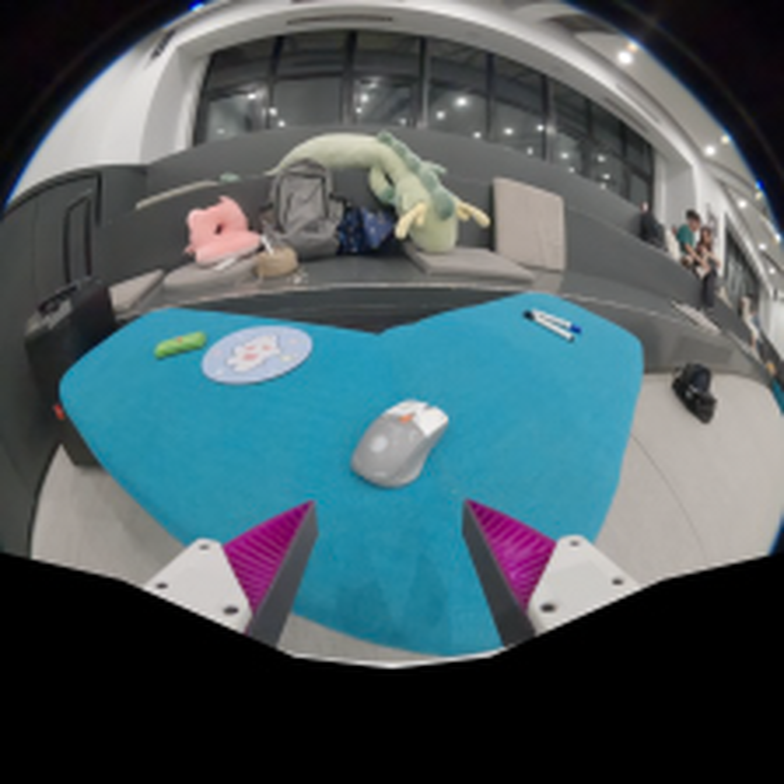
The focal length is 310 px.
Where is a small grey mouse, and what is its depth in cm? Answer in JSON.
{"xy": [397, 446], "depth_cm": 29.0}
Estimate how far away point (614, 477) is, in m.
0.297
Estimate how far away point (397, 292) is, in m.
0.876
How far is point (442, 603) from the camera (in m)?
0.194
